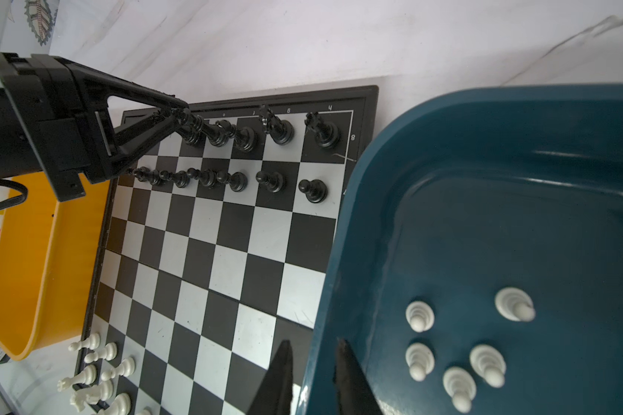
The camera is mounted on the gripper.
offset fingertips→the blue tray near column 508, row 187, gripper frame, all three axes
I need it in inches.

About 4.5 inches right, 1.4 inches up and 2.8 inches forward.

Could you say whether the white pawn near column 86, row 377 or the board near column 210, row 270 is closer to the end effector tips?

The board, it's closer.

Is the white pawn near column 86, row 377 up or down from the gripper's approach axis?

For pointing at the white pawn near column 86, row 377, the required vertical shift in the tool frame is down.

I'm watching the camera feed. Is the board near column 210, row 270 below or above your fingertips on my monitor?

The board near column 210, row 270 appears above the fingertips in the image.

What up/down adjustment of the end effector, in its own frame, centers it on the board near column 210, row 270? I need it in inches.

The TCP, moving up or down in the tool frame to center on the board near column 210, row 270, needs to go 2.1 inches down.

